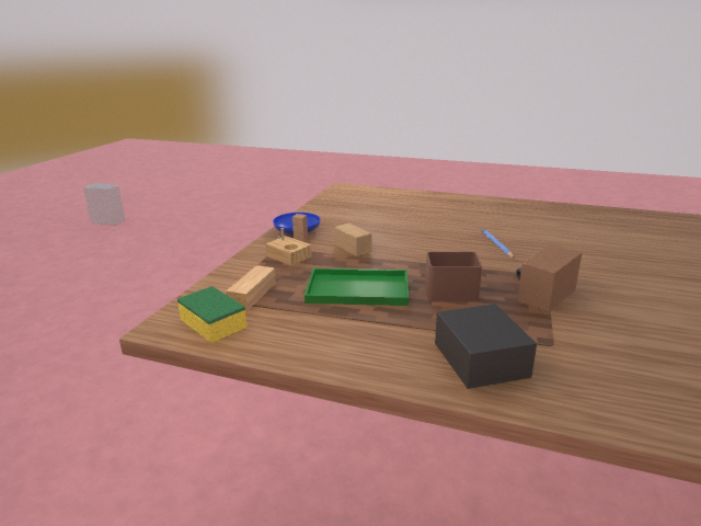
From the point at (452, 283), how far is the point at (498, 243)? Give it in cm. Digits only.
24.8

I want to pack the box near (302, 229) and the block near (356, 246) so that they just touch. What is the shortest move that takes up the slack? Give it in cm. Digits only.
6.0

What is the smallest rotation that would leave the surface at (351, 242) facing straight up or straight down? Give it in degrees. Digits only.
89

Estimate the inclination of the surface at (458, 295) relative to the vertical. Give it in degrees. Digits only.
0

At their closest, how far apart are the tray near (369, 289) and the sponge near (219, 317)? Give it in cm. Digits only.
10.0

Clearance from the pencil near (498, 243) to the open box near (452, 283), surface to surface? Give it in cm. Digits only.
13.8

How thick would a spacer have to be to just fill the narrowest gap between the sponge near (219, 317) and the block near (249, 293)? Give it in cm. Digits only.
1.1

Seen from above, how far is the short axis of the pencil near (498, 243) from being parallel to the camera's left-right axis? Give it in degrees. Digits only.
9

